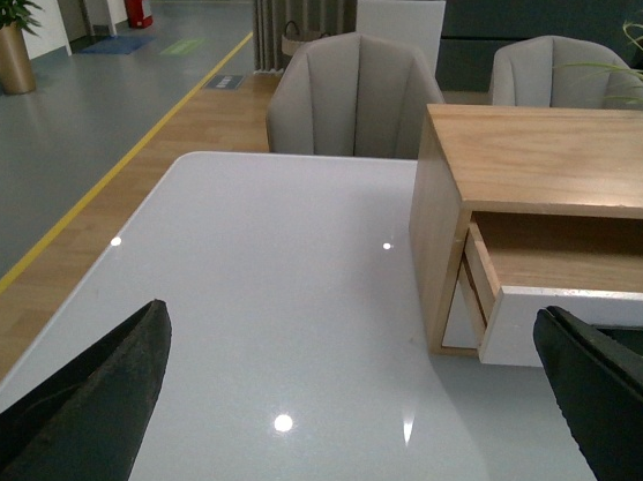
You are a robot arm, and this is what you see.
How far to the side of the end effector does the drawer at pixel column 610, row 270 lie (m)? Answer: 0.27 m to the right
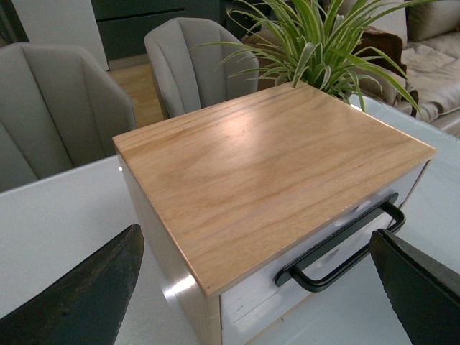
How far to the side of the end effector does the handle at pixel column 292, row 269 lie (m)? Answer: 0.05 m to the right
